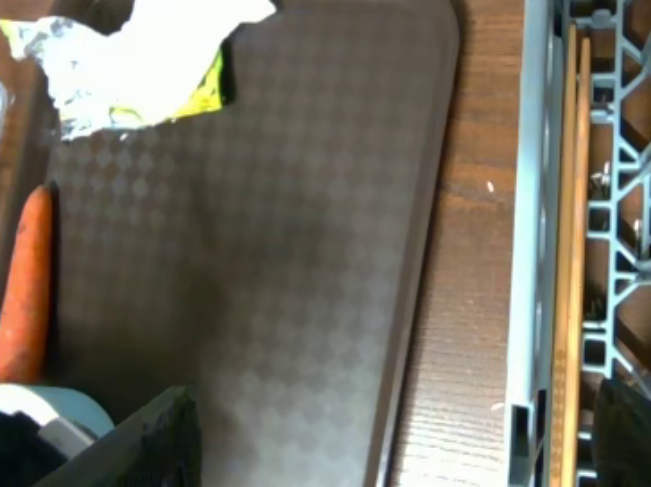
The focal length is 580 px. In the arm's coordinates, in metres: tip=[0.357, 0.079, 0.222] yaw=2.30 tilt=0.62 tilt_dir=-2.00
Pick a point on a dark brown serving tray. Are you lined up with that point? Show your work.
Dark brown serving tray: pixel (246, 213)
Spot straight below the gripper: (517, 339)
Error right in the picture ≈ -0.167 m
Error up in the picture ≈ 0.074 m
Picture right, in the arm's axes = (cos(yaw), sin(yaw)) = (cos(2.30), sin(2.30)) = (-0.666, 0.746)
Picture up, in the arm's axes = (-sin(yaw), cos(yaw)) = (-0.746, -0.666)
Move = error right · picture right + error up · picture up = -0.167 · (-0.666, 0.746) + 0.074 · (-0.746, -0.666) = (0.056, -0.174) m
Goal = tip + move = (0.357, 0.079) + (0.056, -0.174) = (0.413, -0.095) m
Length of the move = √(0.056² + (-0.174)²) = 0.183 m
Lined up (within 0.02 m)? 0.183 ≥ 0.02, so no
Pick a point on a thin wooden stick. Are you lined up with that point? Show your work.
Thin wooden stick: pixel (572, 52)
Spot straight below the gripper: (517, 339)
Error right in the picture ≈ 0.033 m
Error up in the picture ≈ 0.149 m
Picture right, in the arm's axes = (cos(yaw), sin(yaw)) = (cos(2.30), sin(2.30)) = (-0.666, 0.746)
Picture up, in the arm's axes = (-sin(yaw), cos(yaw)) = (-0.746, -0.666)
Move = error right · picture right + error up · picture up = 0.033 · (-0.666, 0.746) + 0.149 · (-0.746, -0.666) = (-0.133, -0.075) m
Goal = tip + move = (0.357, 0.079) + (-0.133, -0.075) = (0.224, 0.004) m
Length of the move = √((-0.133)² + (-0.075)²) = 0.153 m
Lined up (within 0.02 m)? 0.153 ≥ 0.02, so no
